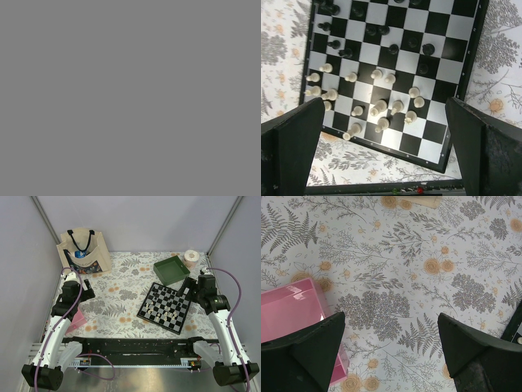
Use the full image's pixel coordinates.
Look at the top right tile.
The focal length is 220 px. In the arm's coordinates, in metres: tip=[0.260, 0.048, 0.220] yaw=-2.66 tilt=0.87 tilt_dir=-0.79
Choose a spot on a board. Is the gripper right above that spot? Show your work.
Board: pixel (457, 26)
Where the gripper would land: (427, 82)
Gap right in the image: about 0.044 m
Gap up in the image: about 0.080 m
Image right, in the arm's axes = (cos(yaw), sin(yaw)) = (cos(-2.66), sin(-2.66)) = (-0.886, -0.463)
Image up, in the arm's axes = (-sin(yaw), cos(yaw)) = (0.463, -0.886)
Move = gap right * image right + gap up * image up = 0.044 * (-0.886, -0.463) + 0.080 * (0.463, -0.886) = (-0.002, -0.091) m
Target = tip + move = (0.260, 0.048) + (-0.002, -0.091) = (0.258, -0.043) m
Length of the move = sqrt((-0.002)^2 + (-0.091)^2) = 0.091 m
Lined up (within 0.02 m)? 0.091 >= 0.02, so no
